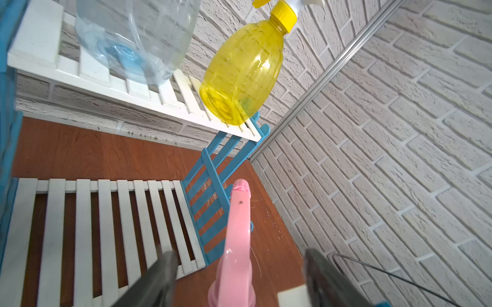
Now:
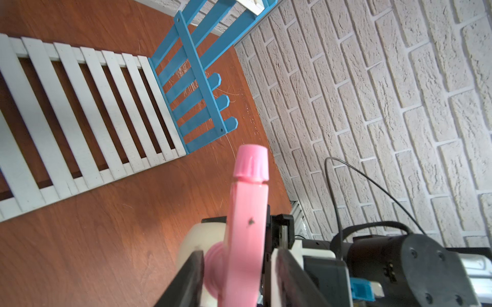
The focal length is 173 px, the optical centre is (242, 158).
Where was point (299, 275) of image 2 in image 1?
on the gripper
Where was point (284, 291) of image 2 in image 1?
on the gripper
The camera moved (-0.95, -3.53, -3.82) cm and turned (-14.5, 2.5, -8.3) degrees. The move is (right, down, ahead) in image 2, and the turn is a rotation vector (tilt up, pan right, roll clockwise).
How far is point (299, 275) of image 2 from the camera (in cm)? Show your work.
In image 1: it moves with the camera, so can't triangulate
Estimated depth ≈ 7.2 cm
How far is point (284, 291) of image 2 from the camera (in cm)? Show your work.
In image 1: it moves with the camera, so can't triangulate
Estimated depth ≈ 8.4 cm
